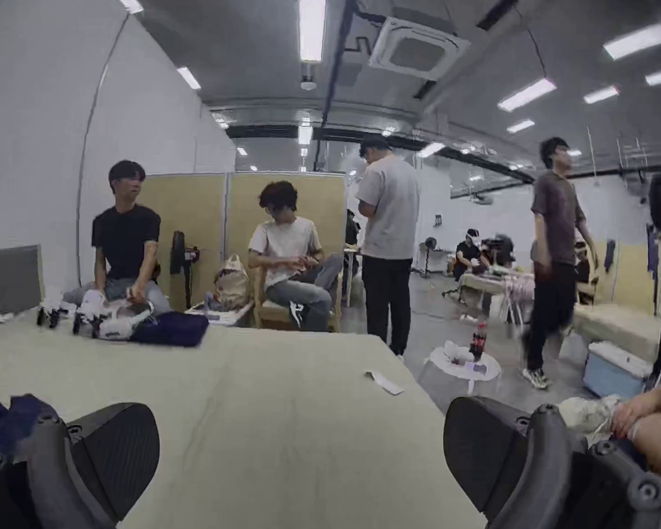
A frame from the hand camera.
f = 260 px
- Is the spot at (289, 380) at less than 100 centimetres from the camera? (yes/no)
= Yes
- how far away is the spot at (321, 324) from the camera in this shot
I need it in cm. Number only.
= 145.1
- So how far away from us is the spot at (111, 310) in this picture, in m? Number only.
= 0.900
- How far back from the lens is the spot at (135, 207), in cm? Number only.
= 120.7
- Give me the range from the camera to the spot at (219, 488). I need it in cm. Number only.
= 29.1
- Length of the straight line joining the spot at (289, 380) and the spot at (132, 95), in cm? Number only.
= 280.5
